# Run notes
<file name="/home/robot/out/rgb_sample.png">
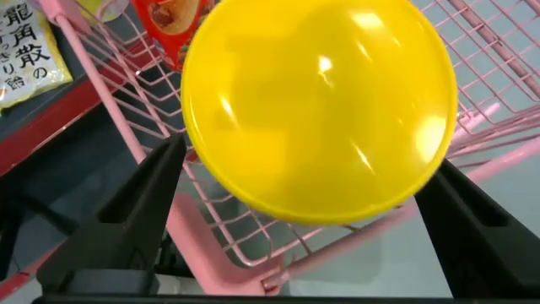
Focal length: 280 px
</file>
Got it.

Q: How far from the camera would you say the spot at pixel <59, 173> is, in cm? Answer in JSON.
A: {"value_cm": 84.8}
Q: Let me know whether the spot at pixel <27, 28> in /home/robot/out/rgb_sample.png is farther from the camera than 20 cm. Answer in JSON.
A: {"value": true}
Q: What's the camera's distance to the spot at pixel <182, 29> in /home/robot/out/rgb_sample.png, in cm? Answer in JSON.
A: {"value_cm": 21.9}
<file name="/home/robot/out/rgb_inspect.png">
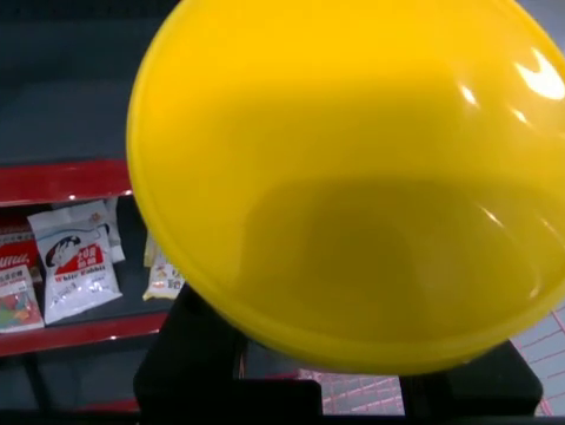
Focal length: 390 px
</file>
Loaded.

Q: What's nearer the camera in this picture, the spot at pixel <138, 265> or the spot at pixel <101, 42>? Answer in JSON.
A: {"value": "spot at pixel <101, 42>"}
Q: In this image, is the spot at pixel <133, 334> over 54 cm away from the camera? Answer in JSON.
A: {"value": true}
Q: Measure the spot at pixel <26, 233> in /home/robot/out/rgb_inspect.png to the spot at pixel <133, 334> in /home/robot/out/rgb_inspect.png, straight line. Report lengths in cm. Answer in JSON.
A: {"value_cm": 29.4}
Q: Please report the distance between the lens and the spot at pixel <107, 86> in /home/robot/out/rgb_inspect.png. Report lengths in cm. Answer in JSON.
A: {"value_cm": 46.0}
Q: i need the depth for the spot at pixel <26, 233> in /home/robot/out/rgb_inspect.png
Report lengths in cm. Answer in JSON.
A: {"value_cm": 75.5}
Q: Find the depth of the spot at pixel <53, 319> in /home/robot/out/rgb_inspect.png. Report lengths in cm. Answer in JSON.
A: {"value_cm": 69.6}
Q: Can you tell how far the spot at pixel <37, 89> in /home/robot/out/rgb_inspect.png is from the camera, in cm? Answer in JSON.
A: {"value_cm": 45.2}
